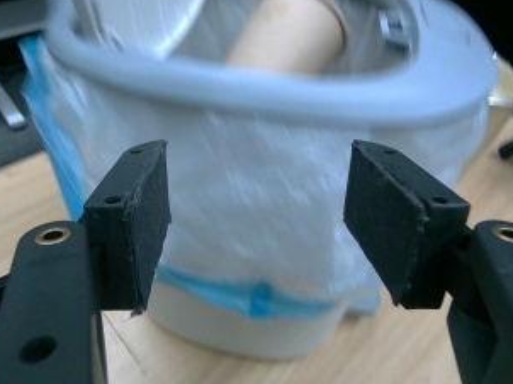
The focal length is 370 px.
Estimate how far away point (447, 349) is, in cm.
31.0
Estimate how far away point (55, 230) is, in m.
0.075
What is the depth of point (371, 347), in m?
0.309
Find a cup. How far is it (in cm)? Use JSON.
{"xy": [294, 36], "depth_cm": 25.6}
